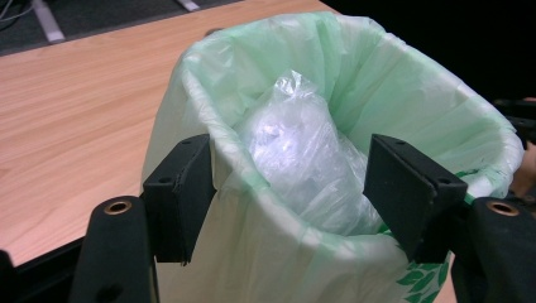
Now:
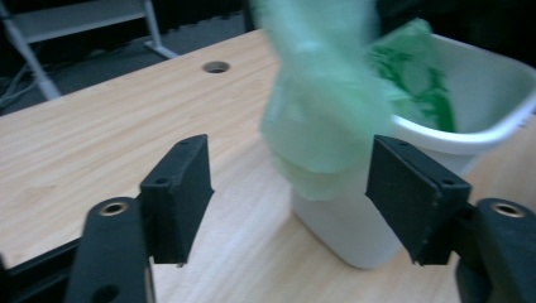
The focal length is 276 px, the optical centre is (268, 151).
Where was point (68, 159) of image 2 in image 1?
[30, 136]
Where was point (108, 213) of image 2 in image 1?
on the gripper
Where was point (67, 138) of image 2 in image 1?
[33, 106]
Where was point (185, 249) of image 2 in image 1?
on the gripper
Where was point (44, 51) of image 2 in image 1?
out of view
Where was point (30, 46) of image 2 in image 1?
out of view
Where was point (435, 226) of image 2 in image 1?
on the gripper
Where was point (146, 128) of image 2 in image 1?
[127, 106]
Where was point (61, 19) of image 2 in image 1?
out of view
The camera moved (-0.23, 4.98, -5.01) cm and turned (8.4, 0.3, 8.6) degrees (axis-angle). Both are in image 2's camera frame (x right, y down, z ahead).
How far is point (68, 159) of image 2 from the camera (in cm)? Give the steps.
Same point in image 1: (30, 136)
Lens distortion: small
Corrected for the turn = (30, 136) rotated by (-8.4, -0.3, -8.6) degrees = (28, 213)
Parallax in y = 213 - 159 = 54 px
Pixels from centre = 213 - 151 = 62 px
Depth = (focal length · move down - pixels from centre · move ahead) / parallax = (276 · 4.98 - 62 · (-5.01)) / 54 = (1374.48 - (-310.62)) / 54 = 1685.1 / 54 = 31.2 cm
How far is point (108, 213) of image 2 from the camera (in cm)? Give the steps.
Same point in image 1: it moves with the camera, so can't triangulate
Estimated depth ≈ 7.0 cm
